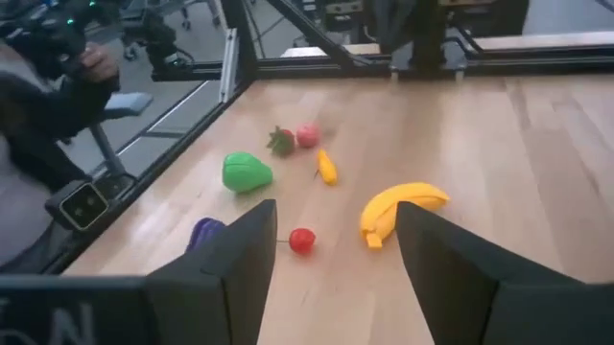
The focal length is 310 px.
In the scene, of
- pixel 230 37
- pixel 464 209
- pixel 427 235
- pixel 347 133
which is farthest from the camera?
pixel 230 37

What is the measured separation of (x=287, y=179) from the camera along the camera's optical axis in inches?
15.64

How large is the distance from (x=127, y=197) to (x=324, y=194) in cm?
26.5

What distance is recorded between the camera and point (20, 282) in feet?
0.112

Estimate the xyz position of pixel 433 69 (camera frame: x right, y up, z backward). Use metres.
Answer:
(0.226, 0.179, -0.548)

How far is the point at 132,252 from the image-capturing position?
0.340 meters

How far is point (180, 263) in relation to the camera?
6.2cm

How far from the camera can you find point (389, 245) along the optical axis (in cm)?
29.5

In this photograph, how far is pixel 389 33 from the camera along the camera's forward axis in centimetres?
32.4

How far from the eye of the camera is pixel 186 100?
3.047m

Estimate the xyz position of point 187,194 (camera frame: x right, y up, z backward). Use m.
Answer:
(-0.155, -0.031, -0.407)

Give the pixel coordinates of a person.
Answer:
[48,106]

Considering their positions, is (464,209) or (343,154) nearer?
(464,209)

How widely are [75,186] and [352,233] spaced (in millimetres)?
320

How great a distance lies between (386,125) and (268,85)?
298 mm

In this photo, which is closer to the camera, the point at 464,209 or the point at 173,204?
the point at 464,209

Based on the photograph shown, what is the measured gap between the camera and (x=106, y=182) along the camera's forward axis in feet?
1.288

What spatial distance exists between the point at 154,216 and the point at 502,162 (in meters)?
0.421
